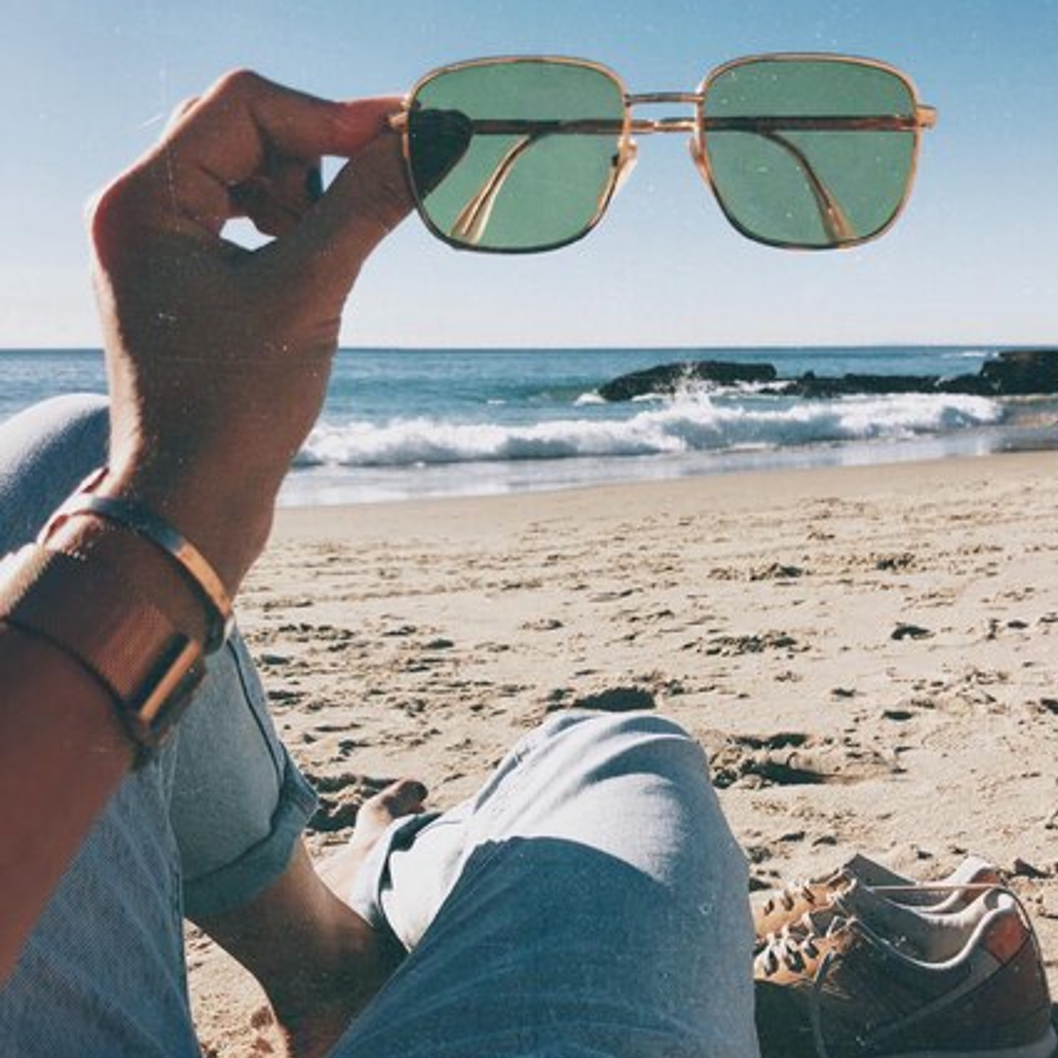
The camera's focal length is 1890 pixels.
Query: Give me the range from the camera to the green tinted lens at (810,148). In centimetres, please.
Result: about 49.9 cm
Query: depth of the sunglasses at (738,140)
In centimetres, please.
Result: about 49.7 cm
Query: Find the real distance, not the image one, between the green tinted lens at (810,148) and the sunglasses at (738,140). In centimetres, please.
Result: about 1.9 cm
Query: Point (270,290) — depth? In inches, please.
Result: about 13.8 in
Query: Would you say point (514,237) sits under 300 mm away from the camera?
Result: no
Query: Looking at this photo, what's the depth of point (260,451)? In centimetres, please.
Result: about 34.5 cm
